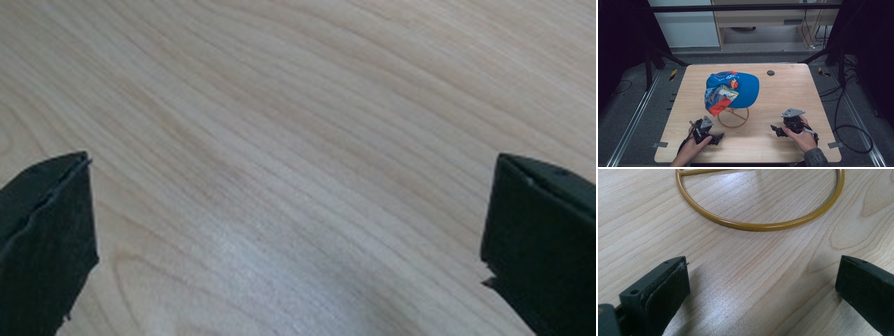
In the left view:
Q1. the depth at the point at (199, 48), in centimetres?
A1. Around 17.5 centimetres.

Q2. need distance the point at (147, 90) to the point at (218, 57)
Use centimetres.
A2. Around 2.8 centimetres.

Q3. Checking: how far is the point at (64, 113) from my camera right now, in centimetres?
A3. Around 15.7 centimetres.

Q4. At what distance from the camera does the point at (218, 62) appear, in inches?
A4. Around 6.8 inches.

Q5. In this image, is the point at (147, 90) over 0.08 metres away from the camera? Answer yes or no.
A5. Yes.

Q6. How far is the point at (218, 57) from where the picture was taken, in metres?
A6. Around 0.174 metres.

